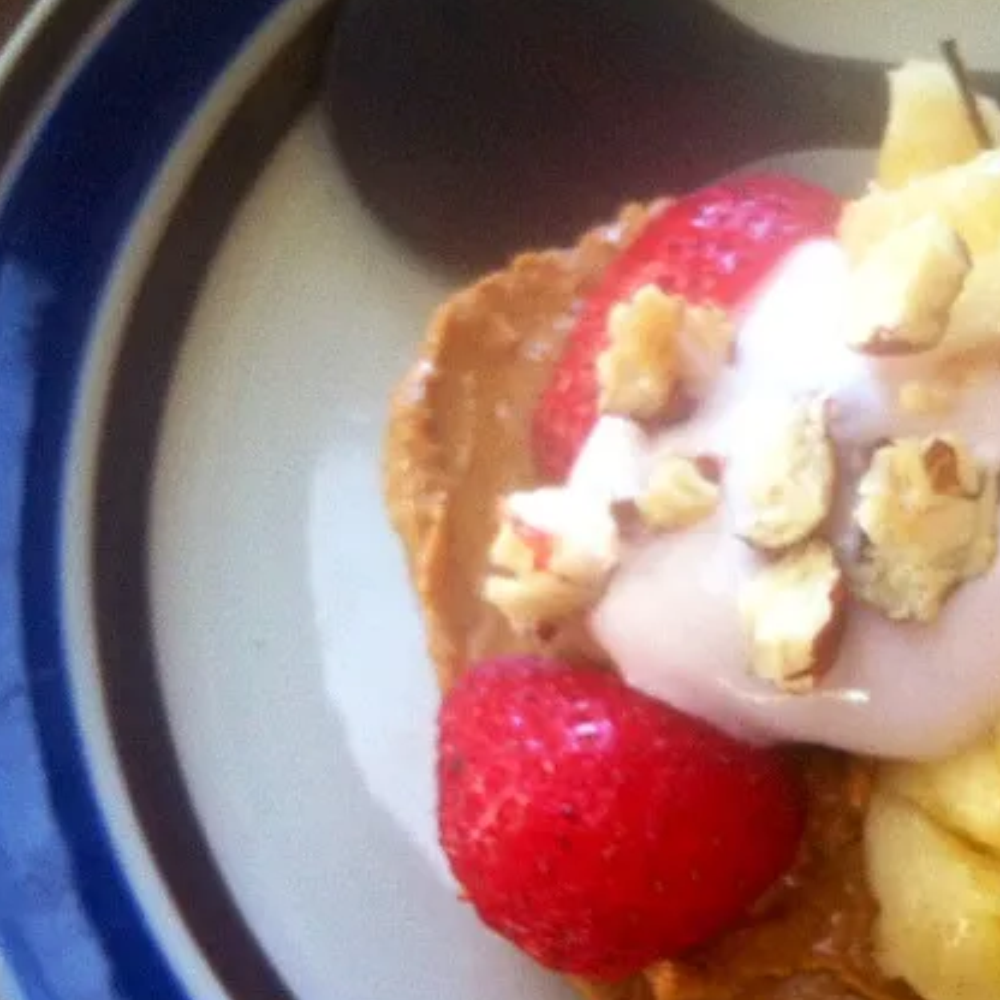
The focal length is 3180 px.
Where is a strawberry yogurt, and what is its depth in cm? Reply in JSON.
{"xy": [991, 623], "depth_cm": 29.1}
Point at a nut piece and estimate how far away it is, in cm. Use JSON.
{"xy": [924, 525], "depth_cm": 28.6}
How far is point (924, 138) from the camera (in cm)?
31.8
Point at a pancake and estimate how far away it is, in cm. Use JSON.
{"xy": [811, 933], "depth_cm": 31.1}
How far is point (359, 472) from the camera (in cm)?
34.0
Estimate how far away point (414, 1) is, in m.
0.34
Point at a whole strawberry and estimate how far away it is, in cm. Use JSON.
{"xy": [604, 818], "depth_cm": 29.2}
